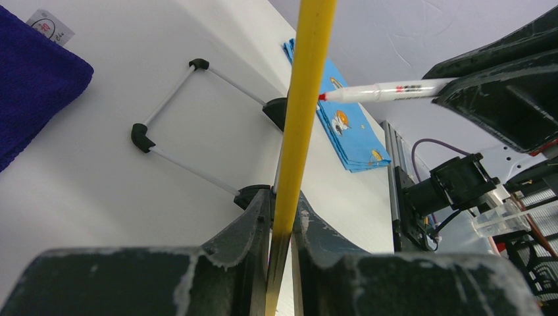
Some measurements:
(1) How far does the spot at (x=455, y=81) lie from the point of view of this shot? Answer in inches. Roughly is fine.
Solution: 6 in
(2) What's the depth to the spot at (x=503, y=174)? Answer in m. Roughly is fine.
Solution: 0.46 m
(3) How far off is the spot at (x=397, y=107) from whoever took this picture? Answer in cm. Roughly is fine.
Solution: 79 cm
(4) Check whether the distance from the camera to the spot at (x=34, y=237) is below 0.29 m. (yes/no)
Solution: yes
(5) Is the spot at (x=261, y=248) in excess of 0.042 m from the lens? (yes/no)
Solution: yes
